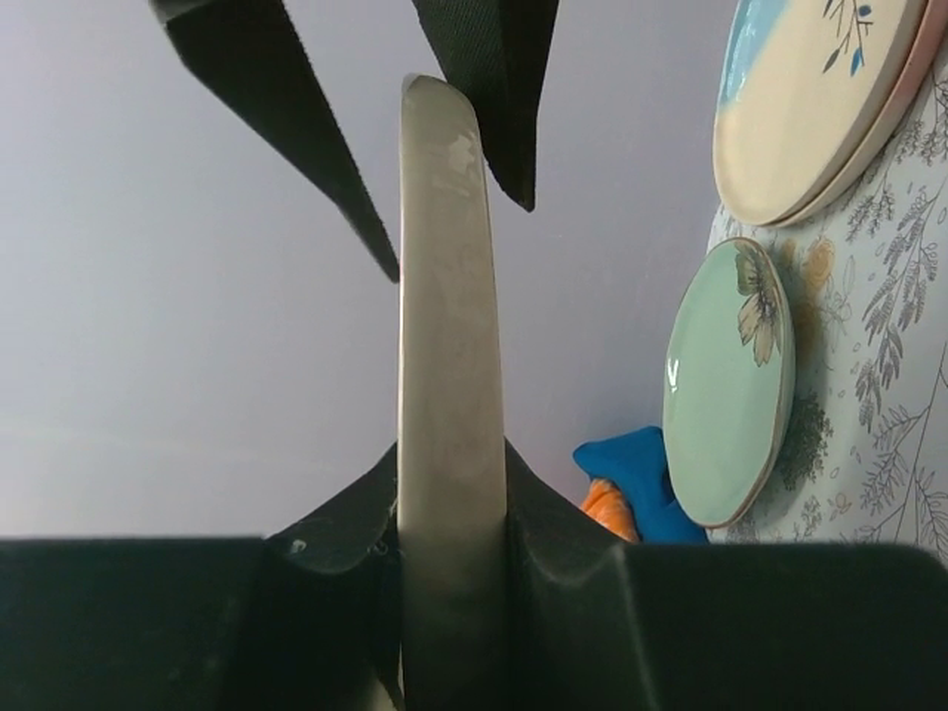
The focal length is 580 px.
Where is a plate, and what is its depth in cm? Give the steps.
Location: (729, 363)
Edges: (724, 525), (734, 239)
Size in pixels = √((734 - 724)² + (525 - 239)²) = 286 px
Physical size ≈ 18.9 cm
Depth = focal length × physical size / size in pixels = 580 × 18.9 / 286 = 38.3 cm
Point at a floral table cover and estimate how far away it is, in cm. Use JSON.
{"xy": [861, 474], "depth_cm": 27.0}
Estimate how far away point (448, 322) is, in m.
0.091
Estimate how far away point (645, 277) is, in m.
0.540
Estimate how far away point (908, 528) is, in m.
0.238
